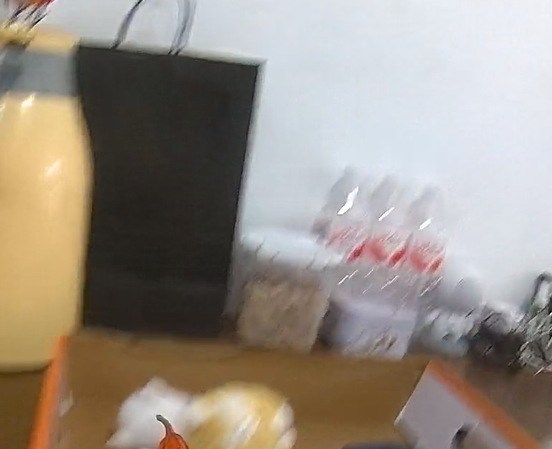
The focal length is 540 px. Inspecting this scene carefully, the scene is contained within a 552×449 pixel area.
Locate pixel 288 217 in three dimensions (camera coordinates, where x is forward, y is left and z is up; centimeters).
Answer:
(75.3, -1.7, 1.0)

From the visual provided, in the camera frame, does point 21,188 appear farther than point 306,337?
No

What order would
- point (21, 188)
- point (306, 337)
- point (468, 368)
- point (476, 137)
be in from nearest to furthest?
point (21, 188)
point (306, 337)
point (468, 368)
point (476, 137)

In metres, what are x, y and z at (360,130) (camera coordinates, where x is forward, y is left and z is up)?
(0.756, -0.122, 0.136)

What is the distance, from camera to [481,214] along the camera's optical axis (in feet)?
2.714

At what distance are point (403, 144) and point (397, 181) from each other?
2.27 inches

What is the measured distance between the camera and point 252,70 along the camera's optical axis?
1.930 ft

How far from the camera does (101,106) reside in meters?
0.576

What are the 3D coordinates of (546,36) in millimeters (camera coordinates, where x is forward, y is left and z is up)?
(811, -474, 342)

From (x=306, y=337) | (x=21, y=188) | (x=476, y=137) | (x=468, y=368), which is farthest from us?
(x=476, y=137)

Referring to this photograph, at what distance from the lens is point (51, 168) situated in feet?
1.454

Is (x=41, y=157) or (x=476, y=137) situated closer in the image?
(x=41, y=157)

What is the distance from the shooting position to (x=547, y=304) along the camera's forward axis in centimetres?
83.8

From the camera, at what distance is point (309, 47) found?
72.2 cm

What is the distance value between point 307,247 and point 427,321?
0.876 feet

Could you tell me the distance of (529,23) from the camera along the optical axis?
2.622ft

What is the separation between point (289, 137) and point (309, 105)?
5.4 centimetres

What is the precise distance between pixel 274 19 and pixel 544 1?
0.496 meters

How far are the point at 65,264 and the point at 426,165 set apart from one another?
0.543 m

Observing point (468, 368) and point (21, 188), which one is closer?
point (21, 188)

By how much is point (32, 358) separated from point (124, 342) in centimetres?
12.3

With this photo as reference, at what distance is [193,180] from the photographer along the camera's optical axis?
601 mm

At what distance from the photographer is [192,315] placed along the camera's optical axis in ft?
2.028
